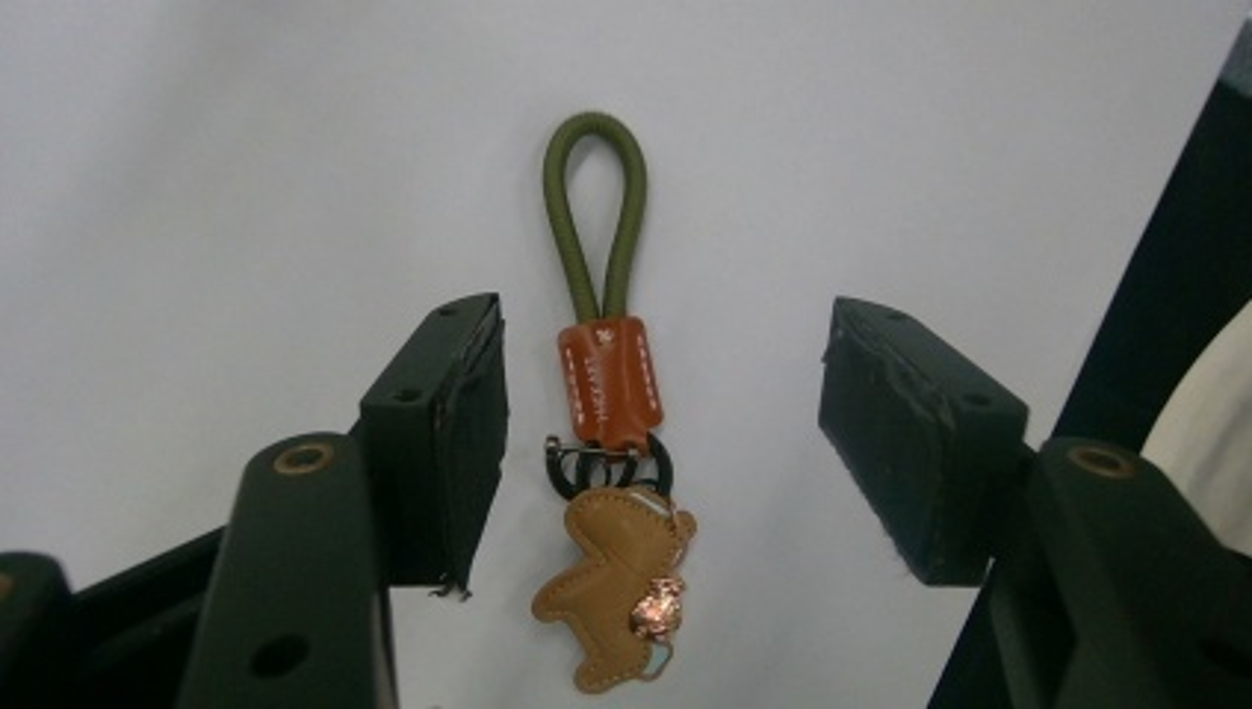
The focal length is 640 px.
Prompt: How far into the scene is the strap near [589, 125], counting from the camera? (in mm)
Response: 199 mm

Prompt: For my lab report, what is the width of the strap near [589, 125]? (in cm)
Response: 2.8 cm

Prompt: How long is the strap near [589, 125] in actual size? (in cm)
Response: 6.4 cm

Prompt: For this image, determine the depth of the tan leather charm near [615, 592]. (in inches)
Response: 6.7 in

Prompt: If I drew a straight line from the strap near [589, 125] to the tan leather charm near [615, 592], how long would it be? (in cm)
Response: 13.7 cm

